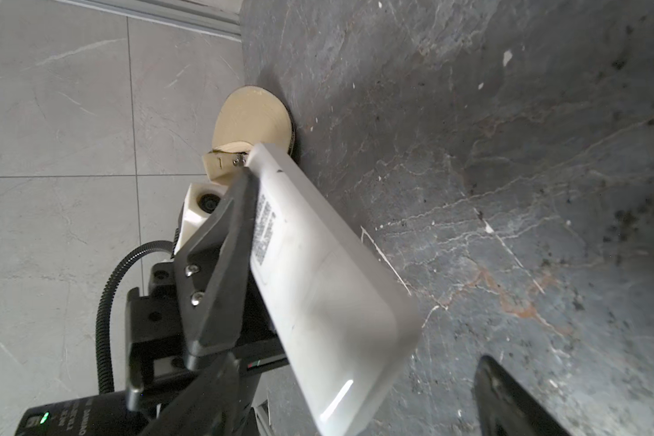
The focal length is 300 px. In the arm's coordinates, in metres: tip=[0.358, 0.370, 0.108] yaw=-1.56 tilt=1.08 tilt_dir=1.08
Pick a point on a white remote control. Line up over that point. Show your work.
White remote control: pixel (317, 290)
Where the gripper would land: (353, 368)
Offset right in the image ≈ -0.015 m
Offset up in the image ≈ 0.020 m
Image right, in the arm's axes = (cos(yaw), sin(yaw)) = (cos(-1.56), sin(-1.56)) = (0.011, -1.000)
Image up, in the arm's axes = (-sin(yaw), cos(yaw)) = (1.000, 0.011)
Move = offset right × image right + offset up × image up = -0.015 × (0.011, -1.000) + 0.020 × (1.000, 0.011) = (0.020, 0.015) m
Target = tip + move = (0.358, 0.370) + (0.020, 0.015) = (0.378, 0.385) m
Distance to move = √(0.020² + 0.015²) = 0.025 m
Lined up before the move (within 0.02 m)? 0.025 ≥ 0.02, so no
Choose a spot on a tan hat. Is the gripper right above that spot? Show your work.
Tan hat: pixel (248, 119)
Where the gripper would land: (353, 368)
Offset right in the image ≈ -0.350 m
Offset up in the image ≈ 0.142 m
Image right, in the arm's axes = (cos(yaw), sin(yaw)) = (cos(-1.56), sin(-1.56)) = (0.011, -1.000)
Image up, in the arm's axes = (-sin(yaw), cos(yaw)) = (1.000, 0.011)
Move = offset right × image right + offset up × image up = -0.350 × (0.011, -1.000) + 0.142 × (1.000, 0.011) = (0.138, 0.352) m
Target = tip + move = (0.358, 0.370) + (0.138, 0.352) = (0.496, 0.722) m
Distance to move = √(0.138² + 0.352²) = 0.378 m
Lined up (within 0.02 m)? 0.378 ≥ 0.02, so no
